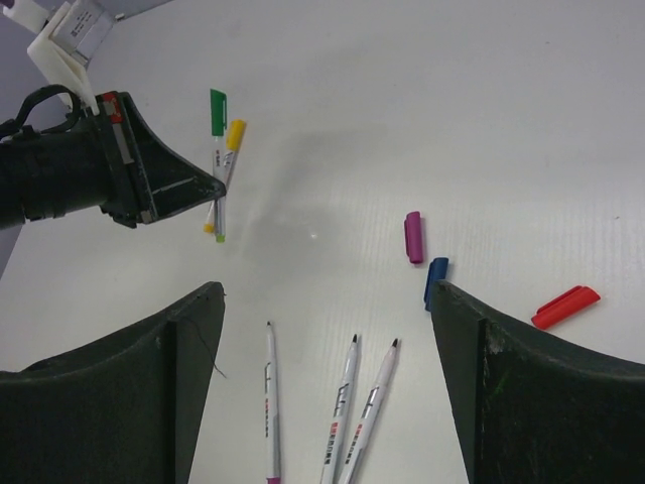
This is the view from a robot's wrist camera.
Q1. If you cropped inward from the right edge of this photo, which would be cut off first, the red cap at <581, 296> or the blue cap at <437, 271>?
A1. the red cap

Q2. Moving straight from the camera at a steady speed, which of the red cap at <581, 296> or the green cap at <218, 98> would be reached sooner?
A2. the red cap

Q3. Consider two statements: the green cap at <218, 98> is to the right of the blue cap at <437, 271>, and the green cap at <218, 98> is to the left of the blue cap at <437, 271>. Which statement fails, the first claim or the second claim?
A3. the first claim

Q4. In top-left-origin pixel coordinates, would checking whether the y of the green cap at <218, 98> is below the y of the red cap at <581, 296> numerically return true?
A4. yes

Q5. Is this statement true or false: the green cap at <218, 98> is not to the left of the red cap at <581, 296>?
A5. false

